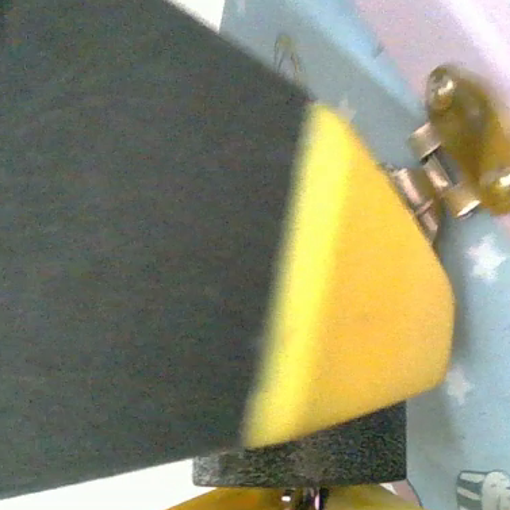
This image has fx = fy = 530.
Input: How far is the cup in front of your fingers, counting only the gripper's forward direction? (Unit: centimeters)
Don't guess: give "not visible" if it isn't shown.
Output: not visible
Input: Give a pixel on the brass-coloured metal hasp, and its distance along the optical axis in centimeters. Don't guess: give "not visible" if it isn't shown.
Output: [474, 130], 7.7 cm
